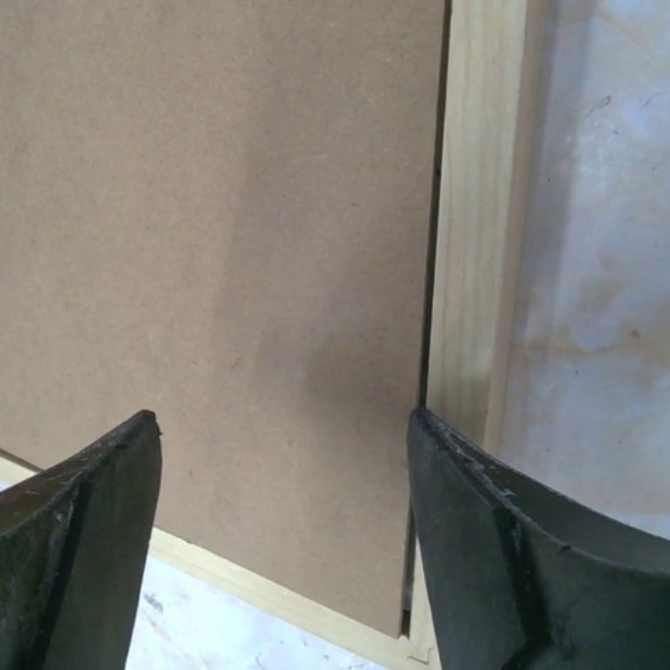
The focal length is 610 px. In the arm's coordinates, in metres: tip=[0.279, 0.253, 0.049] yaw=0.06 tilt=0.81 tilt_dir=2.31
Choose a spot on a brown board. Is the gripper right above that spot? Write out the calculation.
Brown board: at (131, 177)
Spot straight below the gripper: (338, 390)
Offset right in the picture ~ -0.077 m
Offset up in the picture ~ 0.058 m
Picture right, in the arm's axes = (cos(yaw), sin(yaw)) = (cos(0.06), sin(0.06)) = (0.998, 0.060)
Picture up, in the arm's axes = (-sin(yaw), cos(yaw)) = (-0.060, 0.998)
Move = offset right * picture right + offset up * picture up = -0.077 * (0.998, 0.060) + 0.058 * (-0.060, 0.998) = (-0.080, 0.053) m
Target = tip + move = (0.279, 0.253) + (-0.080, 0.053) = (0.199, 0.306) m
Length of the move = sqrt((-0.080)**2 + 0.053**2) = 0.096 m
Lined up (within 0.02 m)? 0.096 >= 0.02, so no
